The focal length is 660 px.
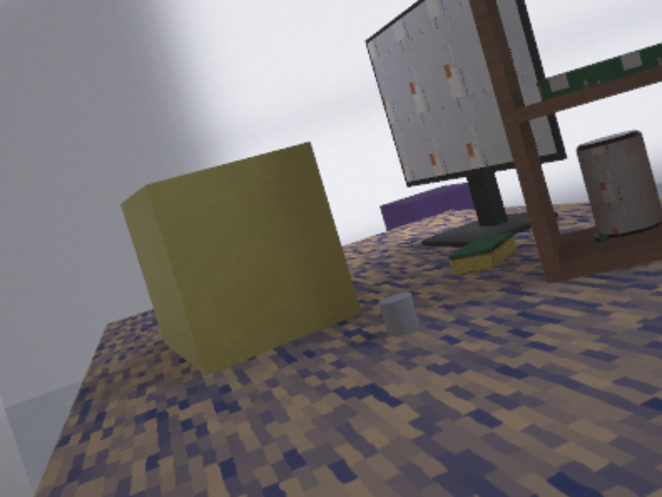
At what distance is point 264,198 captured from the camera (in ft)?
2.564

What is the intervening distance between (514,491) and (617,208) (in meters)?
0.481

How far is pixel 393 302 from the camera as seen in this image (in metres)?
0.666

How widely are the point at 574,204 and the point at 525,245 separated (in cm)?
28.4

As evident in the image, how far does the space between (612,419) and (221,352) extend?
482 millimetres

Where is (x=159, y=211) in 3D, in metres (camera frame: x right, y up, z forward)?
(-0.187, 0.041, 0.737)

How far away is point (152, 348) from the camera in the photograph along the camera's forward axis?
1018mm

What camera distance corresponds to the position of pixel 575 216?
1037 mm

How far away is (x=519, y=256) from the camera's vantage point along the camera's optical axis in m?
0.868

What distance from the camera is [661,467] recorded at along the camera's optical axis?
309 mm

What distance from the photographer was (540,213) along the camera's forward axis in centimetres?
67.8

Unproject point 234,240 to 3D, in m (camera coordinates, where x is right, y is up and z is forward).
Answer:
(-0.109, 0.010, 0.768)

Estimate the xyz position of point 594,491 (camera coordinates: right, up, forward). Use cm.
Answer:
(12.2, -11.2, 30.9)

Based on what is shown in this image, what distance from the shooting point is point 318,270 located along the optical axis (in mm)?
806

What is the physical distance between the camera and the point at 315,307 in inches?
31.65
